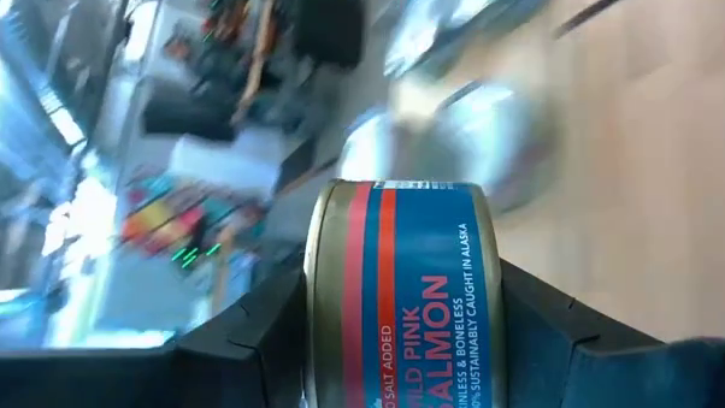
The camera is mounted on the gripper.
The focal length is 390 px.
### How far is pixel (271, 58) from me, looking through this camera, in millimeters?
About 3757 mm.

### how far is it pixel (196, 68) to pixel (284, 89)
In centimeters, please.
About 89.1 cm.

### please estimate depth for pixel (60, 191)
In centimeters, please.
About 375.4 cm.

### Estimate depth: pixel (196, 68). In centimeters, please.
About 379.0 cm.

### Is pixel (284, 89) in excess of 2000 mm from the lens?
Yes.

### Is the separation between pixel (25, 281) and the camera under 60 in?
No.

